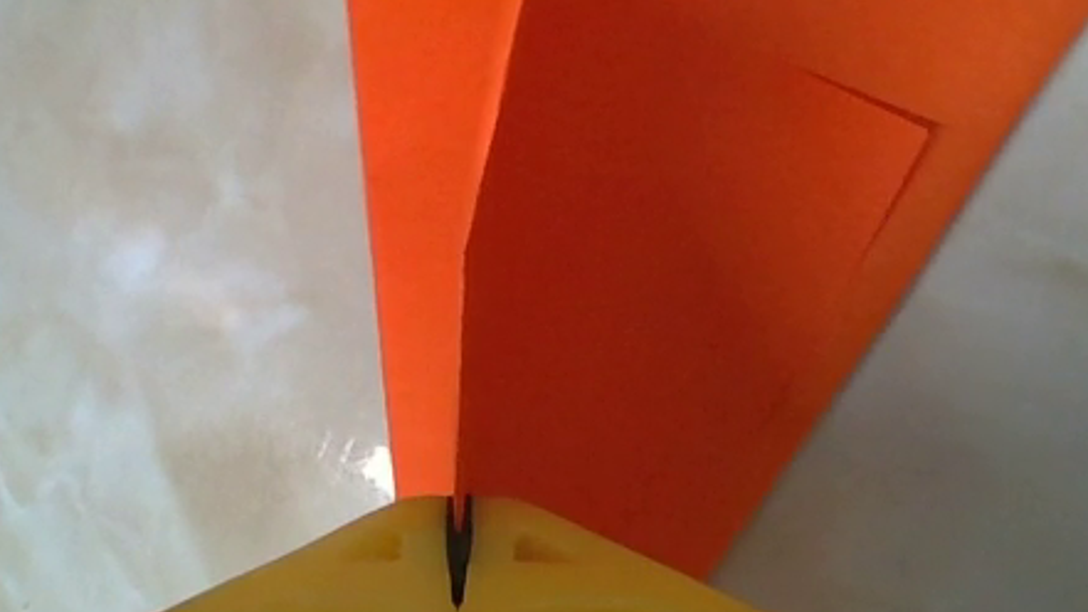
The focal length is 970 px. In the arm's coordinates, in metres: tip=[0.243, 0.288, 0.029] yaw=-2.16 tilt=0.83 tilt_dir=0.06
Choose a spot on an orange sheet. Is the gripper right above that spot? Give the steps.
Orange sheet: at (729, 77)
Spot straight below the gripper: (553, 524)
Error right in the picture ≈ 0.025 m
Error up in the picture ≈ 0.046 m
Picture right, in the arm's axes = (cos(yaw), sin(yaw)) = (cos(-2.16), sin(-2.16)) = (-0.556, -0.831)
Picture up, in the arm's axes = (-sin(yaw), cos(yaw)) = (0.831, -0.556)
Move = error right × picture right + error up × picture up = 0.025 × (-0.556, -0.831) + 0.046 × (0.831, -0.556) = (0.024, -0.046) m
New position = tip + move = (0.243, 0.288) + (0.024, -0.046) = (0.267, 0.242) m
Length of the move = √(0.024² + (-0.046)²) = 0.052 m
Lined up (within 0.02 m)? 0.052 ≥ 0.02, so no
